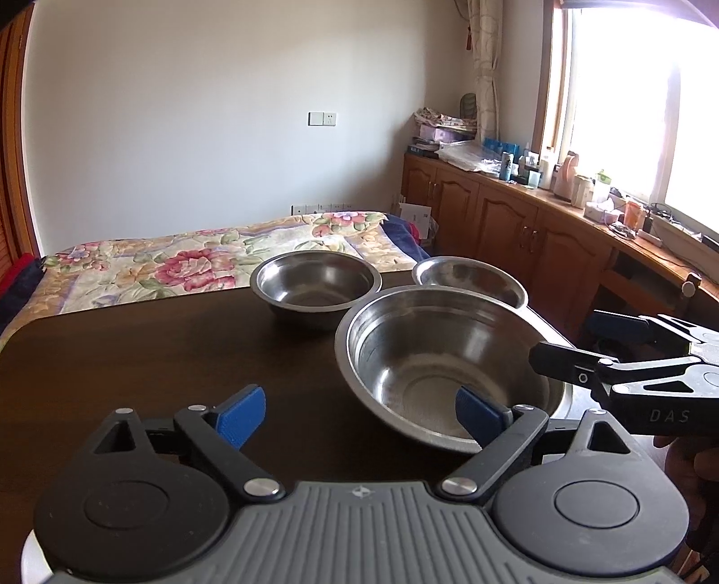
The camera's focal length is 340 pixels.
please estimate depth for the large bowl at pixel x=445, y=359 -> 0.293 metres
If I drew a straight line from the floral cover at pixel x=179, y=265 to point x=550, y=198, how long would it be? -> 1.472 metres
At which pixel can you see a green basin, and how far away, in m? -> no green basin in view
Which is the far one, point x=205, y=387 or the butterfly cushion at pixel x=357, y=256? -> not in view
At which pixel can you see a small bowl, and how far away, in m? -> x=468, y=278, 0.407 metres
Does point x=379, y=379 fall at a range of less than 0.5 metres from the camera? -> yes
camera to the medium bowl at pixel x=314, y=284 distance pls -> 0.382 metres
